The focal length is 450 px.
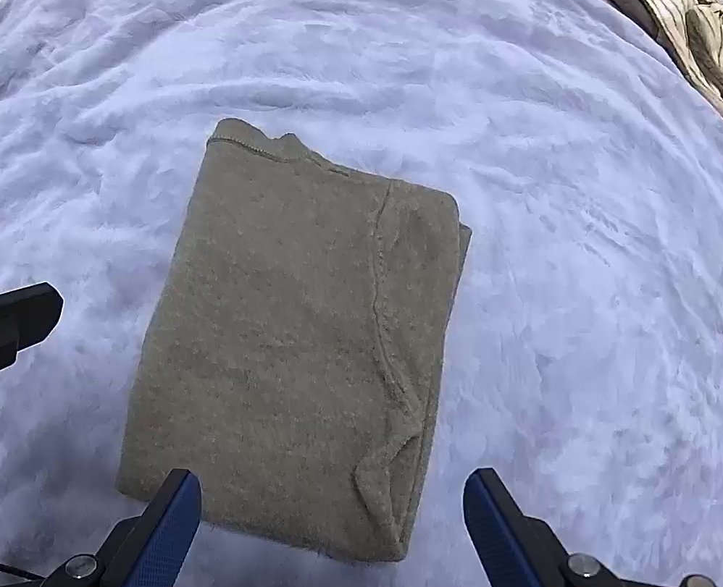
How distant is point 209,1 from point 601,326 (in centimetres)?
54.2

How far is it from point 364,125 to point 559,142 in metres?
0.19

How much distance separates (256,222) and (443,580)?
0.933 feet

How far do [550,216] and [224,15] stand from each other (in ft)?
1.34

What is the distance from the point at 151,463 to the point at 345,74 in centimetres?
37.1

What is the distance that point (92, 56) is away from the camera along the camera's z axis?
0.39 m

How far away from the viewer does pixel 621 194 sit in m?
0.39

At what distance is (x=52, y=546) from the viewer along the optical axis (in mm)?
228

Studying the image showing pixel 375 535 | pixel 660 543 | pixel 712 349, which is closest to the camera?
pixel 375 535

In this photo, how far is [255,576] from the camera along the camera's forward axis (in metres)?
0.24

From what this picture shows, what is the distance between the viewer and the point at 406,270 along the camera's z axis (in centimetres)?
29.7

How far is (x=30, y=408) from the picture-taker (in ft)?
0.88

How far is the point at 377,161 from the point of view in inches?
14.45

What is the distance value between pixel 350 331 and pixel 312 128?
0.641 feet

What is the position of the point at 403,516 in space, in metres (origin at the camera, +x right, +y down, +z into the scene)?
(0.026, 0.131, 0.240)

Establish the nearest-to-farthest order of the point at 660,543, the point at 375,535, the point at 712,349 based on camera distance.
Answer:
the point at 375,535
the point at 660,543
the point at 712,349

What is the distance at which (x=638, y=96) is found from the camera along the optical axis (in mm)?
420

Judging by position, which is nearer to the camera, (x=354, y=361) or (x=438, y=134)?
(x=354, y=361)

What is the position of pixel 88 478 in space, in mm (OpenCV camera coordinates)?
(-195, 126, 253)

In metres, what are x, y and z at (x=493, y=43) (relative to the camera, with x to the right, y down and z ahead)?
(0.150, -0.287, 0.431)

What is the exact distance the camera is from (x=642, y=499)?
0.29 metres

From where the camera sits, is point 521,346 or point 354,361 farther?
point 521,346

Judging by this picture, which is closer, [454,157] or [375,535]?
[375,535]
